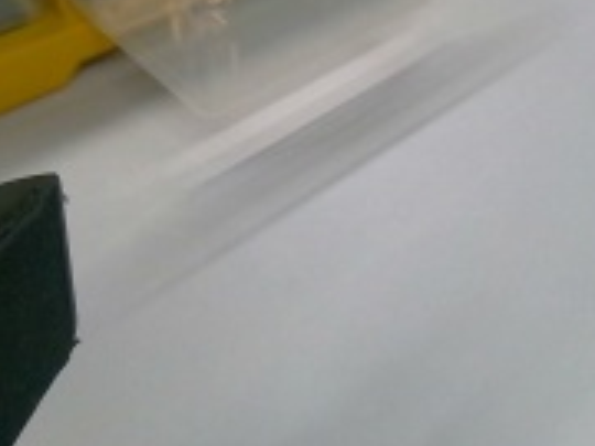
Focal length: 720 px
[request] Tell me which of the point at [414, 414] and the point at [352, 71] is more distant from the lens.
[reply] point at [352, 71]
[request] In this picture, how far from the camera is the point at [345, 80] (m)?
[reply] 0.293
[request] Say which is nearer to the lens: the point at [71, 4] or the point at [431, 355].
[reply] point at [431, 355]
